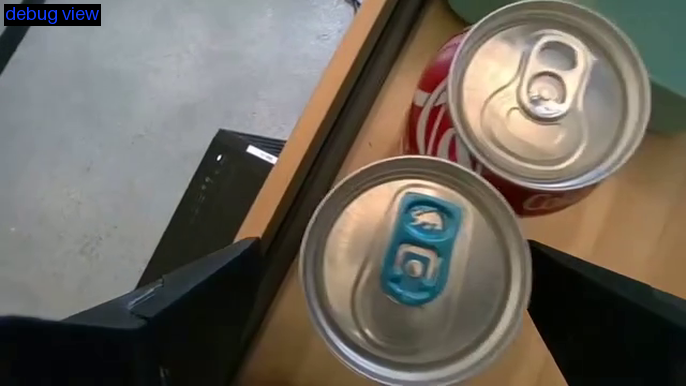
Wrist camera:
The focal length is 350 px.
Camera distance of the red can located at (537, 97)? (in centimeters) approx. 9.3 cm
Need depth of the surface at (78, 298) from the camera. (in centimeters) approx. 102.3 cm
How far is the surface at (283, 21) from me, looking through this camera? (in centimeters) approx. 113.6 cm
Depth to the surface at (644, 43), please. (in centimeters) approx. 21.9 cm
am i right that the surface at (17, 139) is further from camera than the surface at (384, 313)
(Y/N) Y
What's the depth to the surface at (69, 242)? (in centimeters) approx. 104.1 cm
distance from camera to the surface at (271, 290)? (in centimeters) approx. 20.2 cm
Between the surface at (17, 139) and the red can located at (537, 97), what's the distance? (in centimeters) approx. 147.9 cm
